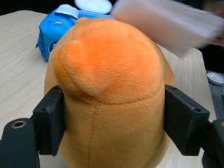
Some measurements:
**Question:** For this photo, is the surface at (213, 83) or the surface at (157, 152) closer to the camera?
**Answer:** The surface at (157, 152).

**Question:** The plush toy @ (108, 91) is how far from the camera?
**Answer:** 0.070 metres.

**Question:** Depth ordering question: the surface at (24, 61) in front of the surface at (193, 30) relative to the camera? Answer yes or no.
**Answer:** No.

**Question:** Camera distance of the surface at (141, 13)?
**Answer:** 0.103 metres.

**Question:** The surface at (13, 28) is how far from the camera?
**Answer:** 0.386 metres.

